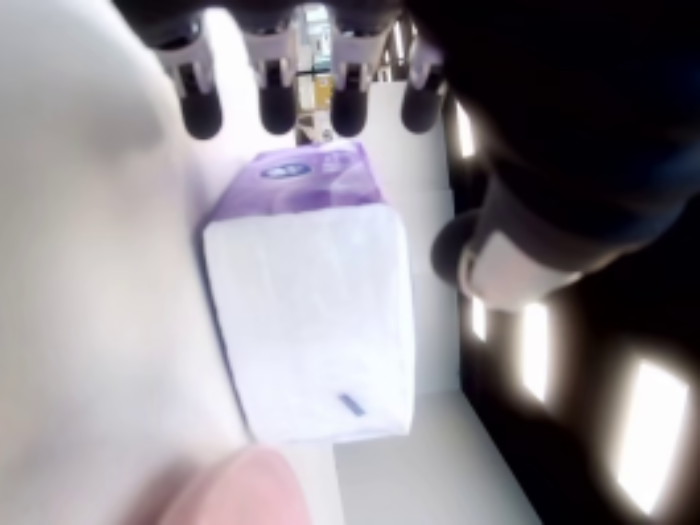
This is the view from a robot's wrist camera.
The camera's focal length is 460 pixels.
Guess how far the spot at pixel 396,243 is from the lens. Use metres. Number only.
0.150
